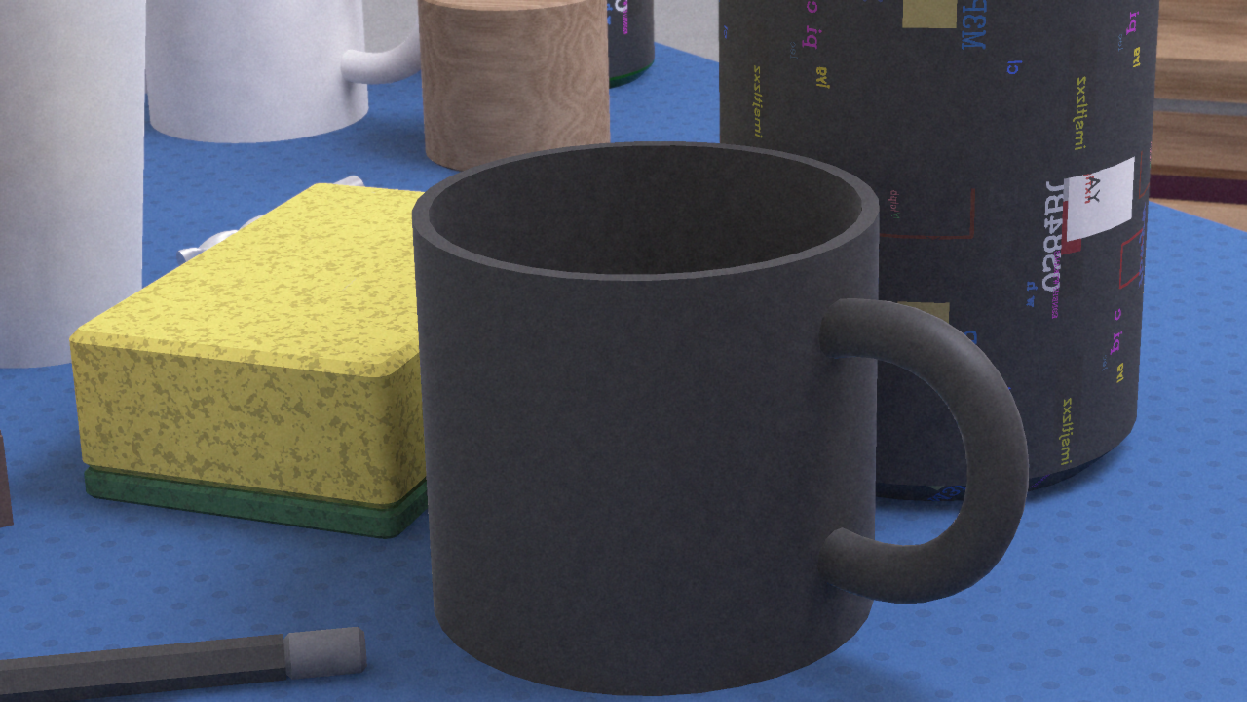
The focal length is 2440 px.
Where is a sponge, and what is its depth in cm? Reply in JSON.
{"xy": [268, 373], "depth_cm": 47.4}
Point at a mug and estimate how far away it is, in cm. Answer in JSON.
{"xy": [677, 416], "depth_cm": 39.9}
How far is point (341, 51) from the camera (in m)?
0.760
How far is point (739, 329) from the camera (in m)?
0.396
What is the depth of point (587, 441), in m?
0.402
